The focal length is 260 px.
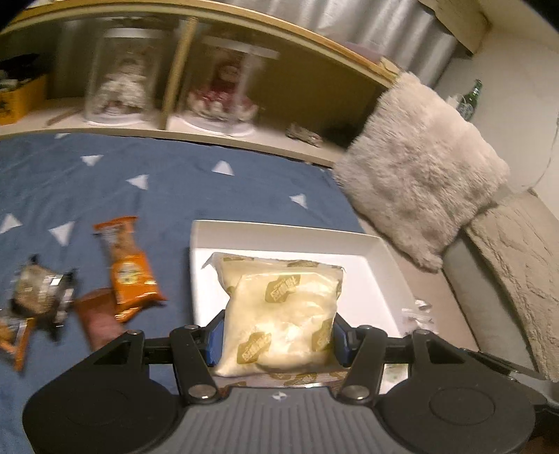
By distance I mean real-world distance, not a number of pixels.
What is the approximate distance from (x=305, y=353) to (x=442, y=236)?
0.547 m

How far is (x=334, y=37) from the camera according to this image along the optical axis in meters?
0.603

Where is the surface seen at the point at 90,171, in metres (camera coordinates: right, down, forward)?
(-0.305, -0.134, 0.326)

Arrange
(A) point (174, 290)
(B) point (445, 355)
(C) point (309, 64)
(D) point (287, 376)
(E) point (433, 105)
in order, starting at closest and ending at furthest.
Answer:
1. (B) point (445, 355)
2. (D) point (287, 376)
3. (A) point (174, 290)
4. (E) point (433, 105)
5. (C) point (309, 64)

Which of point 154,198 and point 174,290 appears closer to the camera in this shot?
point 174,290

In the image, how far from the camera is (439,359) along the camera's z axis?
77mm

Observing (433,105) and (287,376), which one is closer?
(287,376)

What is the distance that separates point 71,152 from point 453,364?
1.800 ft

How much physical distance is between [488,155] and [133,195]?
2.372ft

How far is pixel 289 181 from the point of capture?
0.520m

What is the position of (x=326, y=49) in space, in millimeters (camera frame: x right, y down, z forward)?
(99, -420, 405)

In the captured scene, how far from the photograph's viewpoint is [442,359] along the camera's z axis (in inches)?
2.99

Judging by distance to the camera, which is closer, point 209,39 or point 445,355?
point 445,355

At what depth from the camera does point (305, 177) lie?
554mm

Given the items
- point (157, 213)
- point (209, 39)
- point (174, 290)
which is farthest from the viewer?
point (209, 39)

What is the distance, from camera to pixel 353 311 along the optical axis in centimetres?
37.9

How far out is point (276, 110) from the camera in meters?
0.729

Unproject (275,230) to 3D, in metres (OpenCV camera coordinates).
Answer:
(-0.005, -0.034, 0.366)

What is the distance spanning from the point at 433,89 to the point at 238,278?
125.5 centimetres

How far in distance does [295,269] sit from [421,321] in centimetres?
32.1

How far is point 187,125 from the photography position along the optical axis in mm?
511

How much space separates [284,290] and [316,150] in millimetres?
618

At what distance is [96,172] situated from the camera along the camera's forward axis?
332 mm
